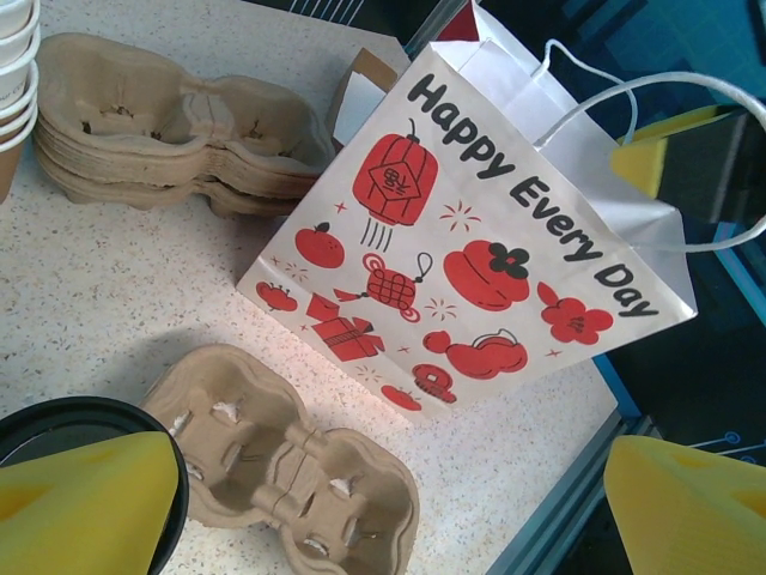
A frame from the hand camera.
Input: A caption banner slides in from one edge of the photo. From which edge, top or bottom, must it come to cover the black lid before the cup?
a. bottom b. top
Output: a.
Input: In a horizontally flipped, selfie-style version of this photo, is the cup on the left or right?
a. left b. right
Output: b.
